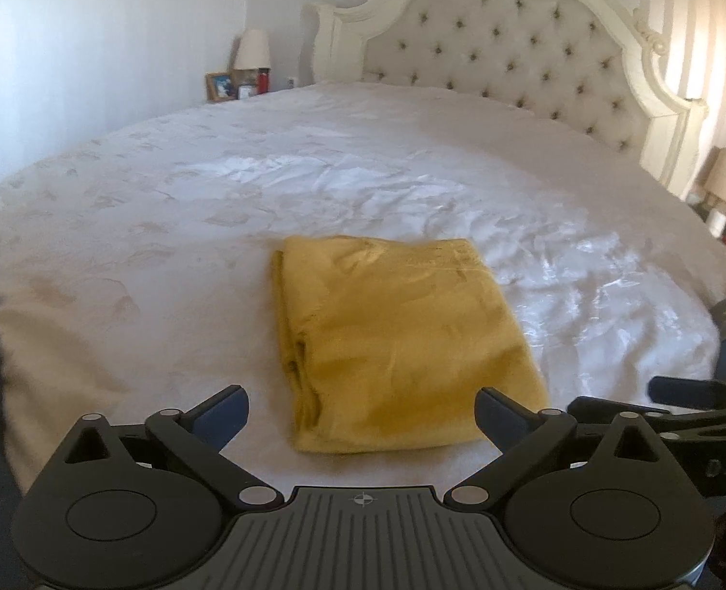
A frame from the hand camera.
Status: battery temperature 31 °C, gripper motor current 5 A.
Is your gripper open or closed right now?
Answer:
Open
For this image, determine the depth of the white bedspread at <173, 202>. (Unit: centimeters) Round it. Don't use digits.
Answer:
Thirty-eight centimetres.
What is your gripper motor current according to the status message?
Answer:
The gripper motor current is 5 A.
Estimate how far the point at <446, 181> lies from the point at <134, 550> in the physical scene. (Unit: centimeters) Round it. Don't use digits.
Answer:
Sixty centimetres.
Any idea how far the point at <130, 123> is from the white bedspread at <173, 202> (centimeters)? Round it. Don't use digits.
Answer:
One hundred seventeen centimetres.
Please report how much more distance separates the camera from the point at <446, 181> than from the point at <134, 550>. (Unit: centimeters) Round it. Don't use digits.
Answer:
Fifty-three centimetres.
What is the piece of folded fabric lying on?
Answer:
On the bed
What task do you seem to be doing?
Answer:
Folding or picking up a cloth
